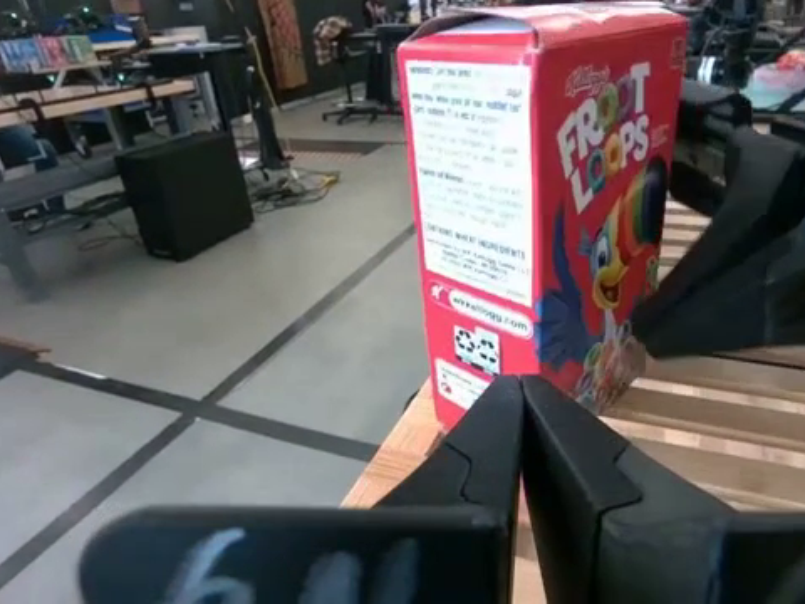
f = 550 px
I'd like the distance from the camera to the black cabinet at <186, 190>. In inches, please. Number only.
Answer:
113.3
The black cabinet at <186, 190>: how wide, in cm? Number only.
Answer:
61.4
